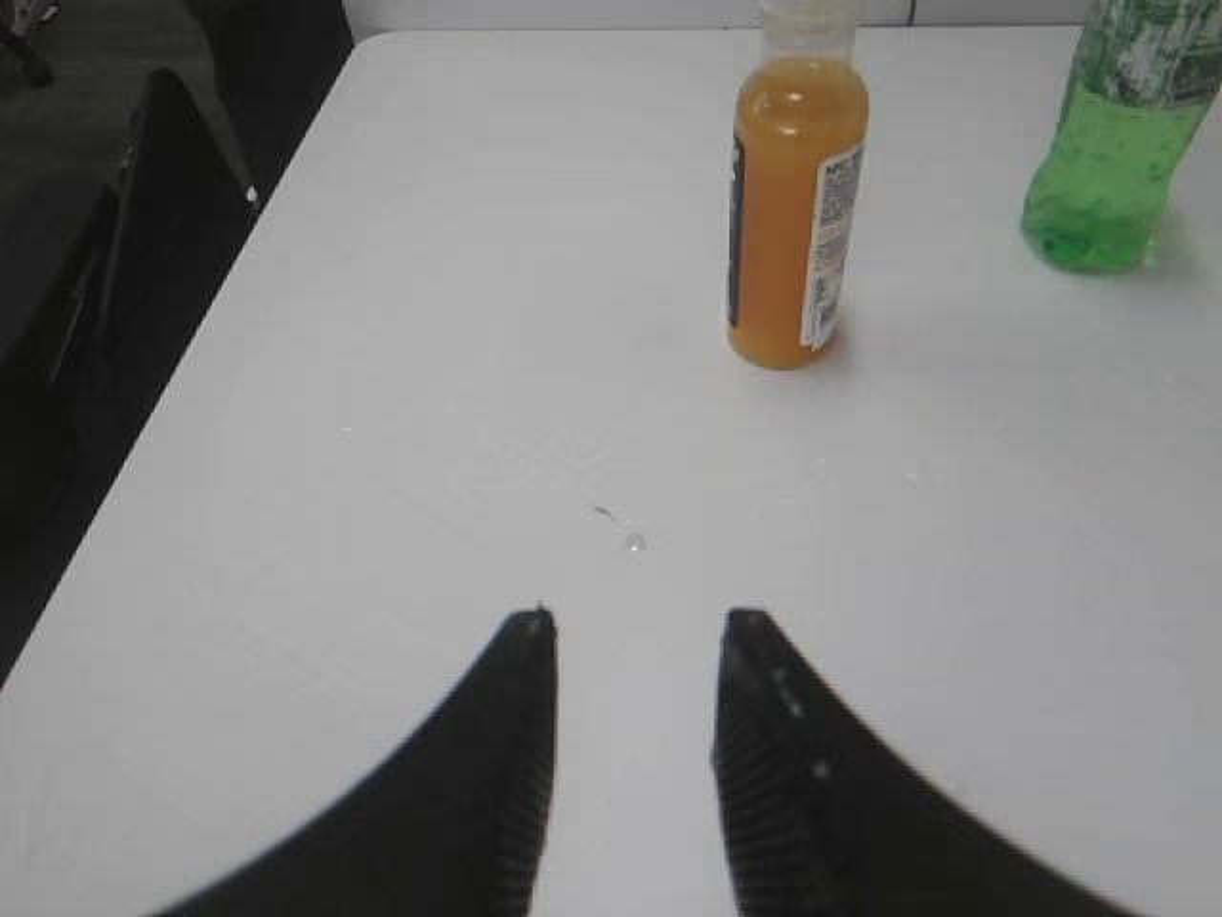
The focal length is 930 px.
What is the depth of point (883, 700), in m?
0.348
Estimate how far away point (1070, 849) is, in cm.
31.2
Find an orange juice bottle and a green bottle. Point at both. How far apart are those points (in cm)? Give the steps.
Orange juice bottle: pixel (795, 209), depth ~ 37.0 cm
Green bottle: pixel (1119, 132), depth ~ 41.3 cm
Offset across the image ~ 15.5 cm
Depth offset = 41.3 - 37.0 = 4.3 cm
Distance = sqrt(offset across the image**2 + depth offset**2) = sqrt(15.5**2 + 4.3**2) = 16.1 cm
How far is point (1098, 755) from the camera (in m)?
0.330
